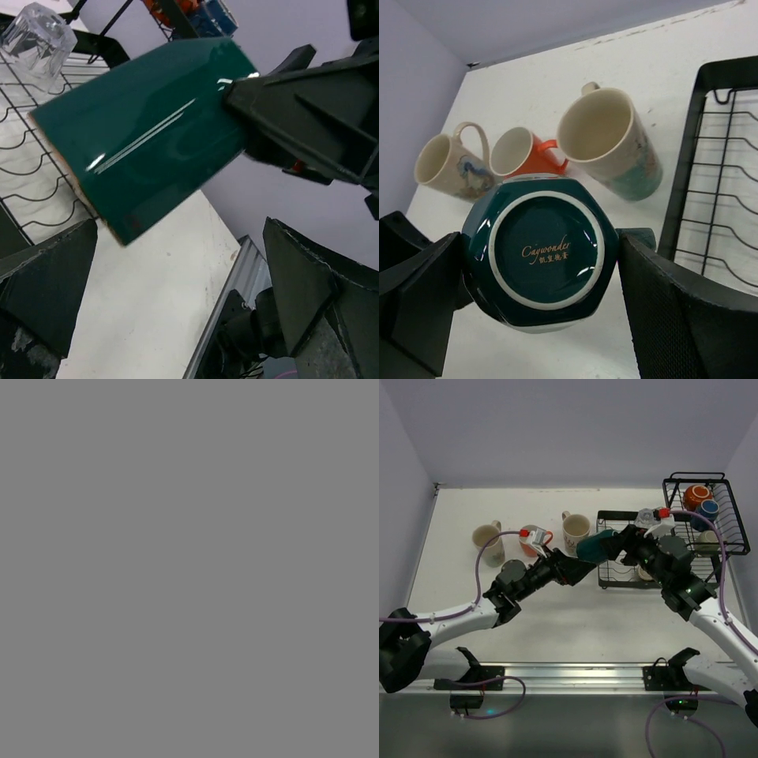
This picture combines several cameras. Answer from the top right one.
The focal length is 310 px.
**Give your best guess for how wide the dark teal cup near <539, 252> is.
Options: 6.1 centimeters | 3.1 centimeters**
6.1 centimeters

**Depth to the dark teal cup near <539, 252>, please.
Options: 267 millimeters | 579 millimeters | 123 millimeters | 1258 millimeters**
123 millimeters

